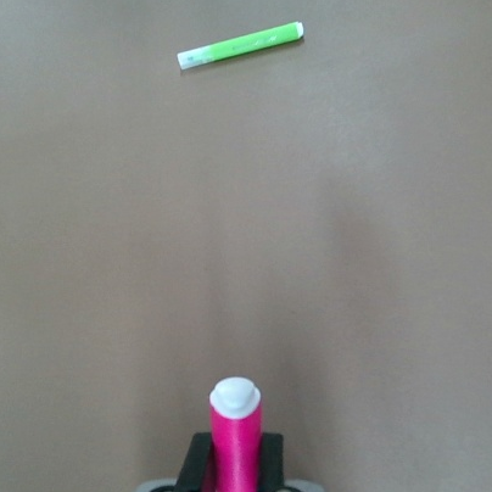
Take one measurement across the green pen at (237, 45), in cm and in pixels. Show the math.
Real size ≈ 12.9 cm
Endpoints: (178, 61), (302, 29)
Size in the image = sqrt((302 - 178)^2 + (61 - 29)^2) = 128 px
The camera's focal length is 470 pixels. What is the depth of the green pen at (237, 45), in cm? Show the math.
Distance from the camera = focal length * real size / size in the image = 470 * 12.9 / 128 = 47.4 cm
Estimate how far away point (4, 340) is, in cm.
39.9
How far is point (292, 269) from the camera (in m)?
0.379
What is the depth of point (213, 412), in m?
0.140
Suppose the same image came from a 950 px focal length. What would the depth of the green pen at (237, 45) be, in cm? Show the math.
Distance from the camera = focal length * real size / size in the image = 950 * 12.9 / 128 = 95.7 cm
